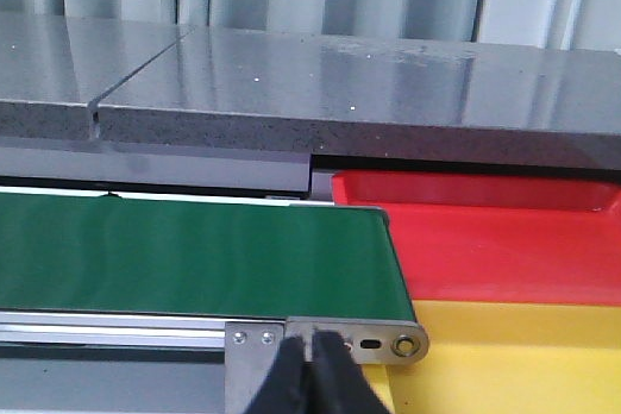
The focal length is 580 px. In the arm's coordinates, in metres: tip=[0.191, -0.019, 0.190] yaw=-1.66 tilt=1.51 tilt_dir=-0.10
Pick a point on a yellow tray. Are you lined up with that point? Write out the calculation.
Yellow tray: pixel (553, 407)
Going straight down, the gripper lands: below the picture
Gap right in the picture ≈ 0.156 m
Gap up in the picture ≈ 0.194 m
Picture right, in the arm's axes = (cos(yaw), sin(yaw)) = (cos(-1.66), sin(-1.66)) = (-0.089, -0.996)
Picture up, in the arm's axes = (-sin(yaw), cos(yaw)) = (0.996, -0.089)
Move = gap right * picture right + gap up * picture up = 0.156 * (-0.089, -0.996) + 0.194 * (0.996, -0.089) = (0.179, -0.173) m
New position = tip + move = (0.191, -0.019) + (0.179, -0.173) = (0.370, -0.192) m
Distance to move = sqrt(0.179^2 + (-0.173)^2) = 0.249 m
Lined up (within 0.02 m)? 0.249 >= 0.02, so no
